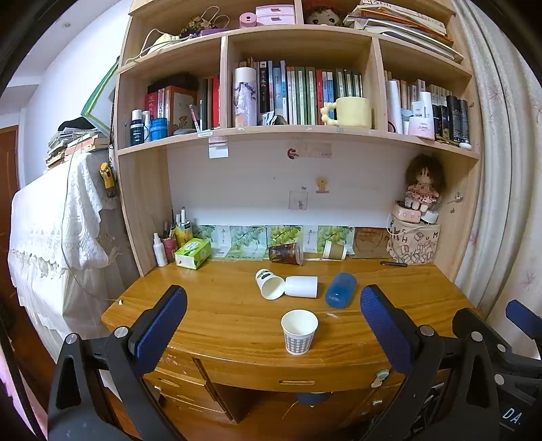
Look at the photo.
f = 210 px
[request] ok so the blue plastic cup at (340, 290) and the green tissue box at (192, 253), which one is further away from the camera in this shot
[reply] Of the pair the blue plastic cup at (340, 290) and the green tissue box at (192, 253), the one farther out is the green tissue box.
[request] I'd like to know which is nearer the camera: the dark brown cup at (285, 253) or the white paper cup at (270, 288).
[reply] Between the dark brown cup at (285, 253) and the white paper cup at (270, 288), the one more in the foreground is the white paper cup.
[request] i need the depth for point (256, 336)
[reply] The distance from the camera to point (256, 336) is 426 mm.
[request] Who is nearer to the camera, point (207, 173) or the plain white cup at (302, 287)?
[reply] Checking point (207, 173) against the plain white cup at (302, 287), the one with less depth is the plain white cup at (302, 287).
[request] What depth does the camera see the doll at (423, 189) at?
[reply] The camera is separated from the doll at (423, 189) by 600 mm.
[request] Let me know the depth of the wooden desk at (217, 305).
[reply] The wooden desk at (217, 305) is at a depth of 523 mm.
